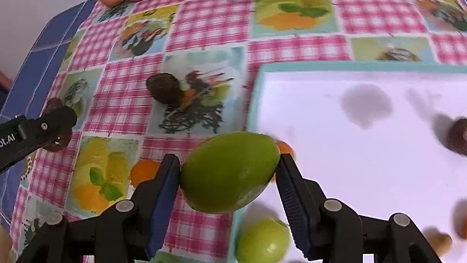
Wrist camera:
For a 2 centimeters opening, is the green mango @ column 229, row 172 narrow enough? Yes or no? -> no
From the camera's point of view, which is nearer: the green mango @ column 229, row 172 or the orange @ column 143, row 172? -> green mango
Which of the two, the green fruit @ column 262, row 245 or the white tray @ column 357, row 79, is further from the camera? -> white tray
